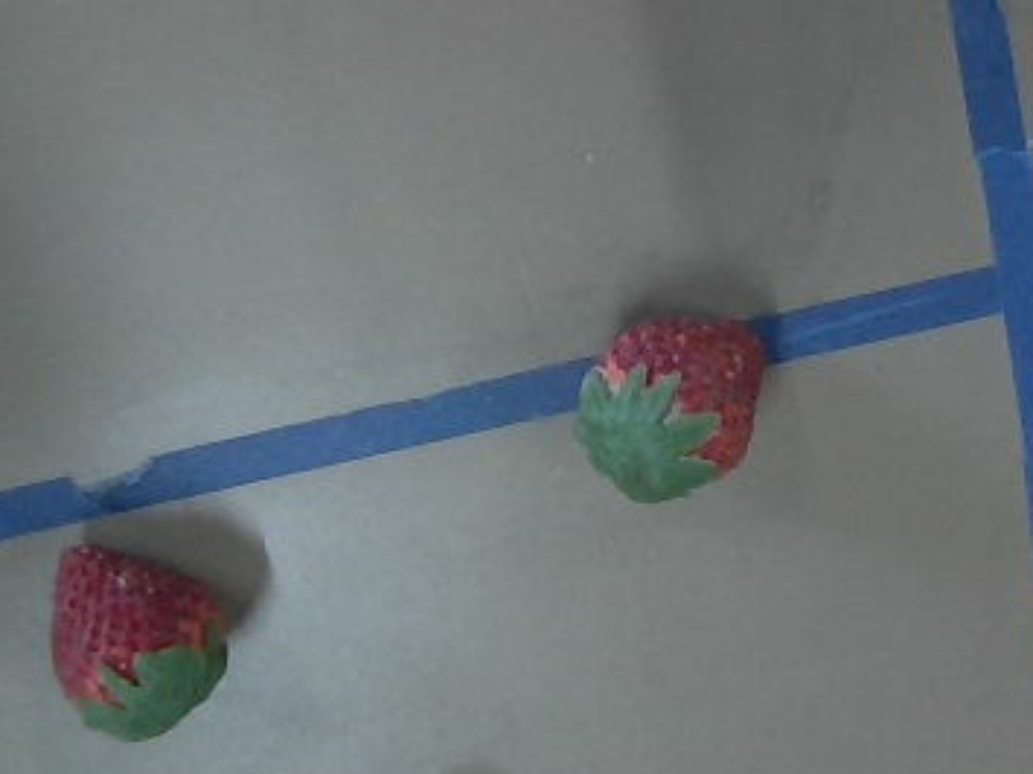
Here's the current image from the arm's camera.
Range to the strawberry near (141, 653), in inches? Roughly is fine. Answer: 10
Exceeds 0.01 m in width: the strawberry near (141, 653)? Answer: yes
